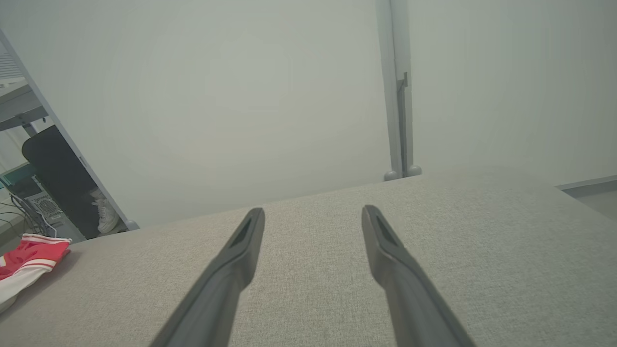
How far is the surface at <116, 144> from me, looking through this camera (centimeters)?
The camera sees the surface at <116, 144> at a depth of 70.2 centimeters.

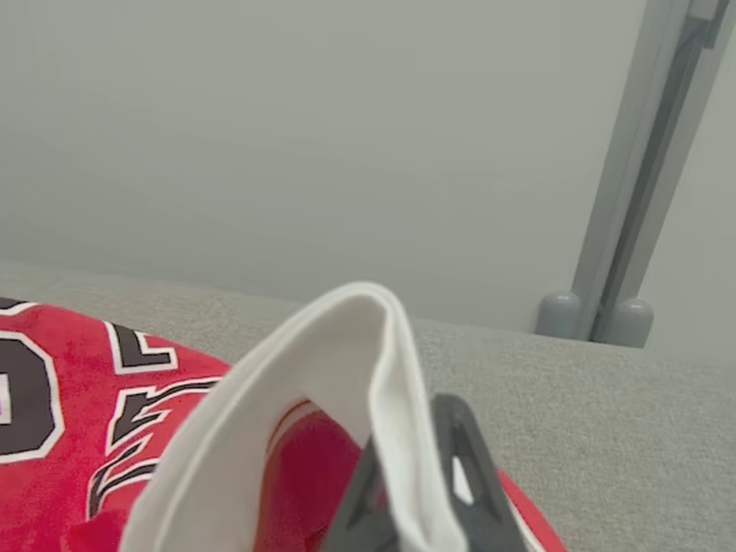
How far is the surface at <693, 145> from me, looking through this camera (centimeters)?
The camera sees the surface at <693, 145> at a depth of 54.5 centimeters.

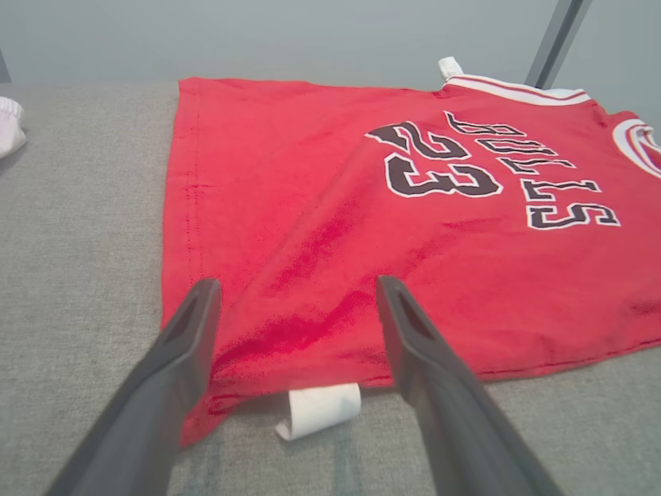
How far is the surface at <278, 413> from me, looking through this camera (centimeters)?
The camera sees the surface at <278, 413> at a depth of 14.9 centimeters.

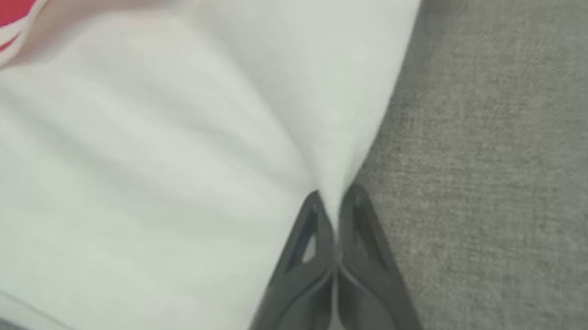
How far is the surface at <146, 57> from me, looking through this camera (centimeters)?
The camera sees the surface at <146, 57> at a depth of 12.1 centimeters.

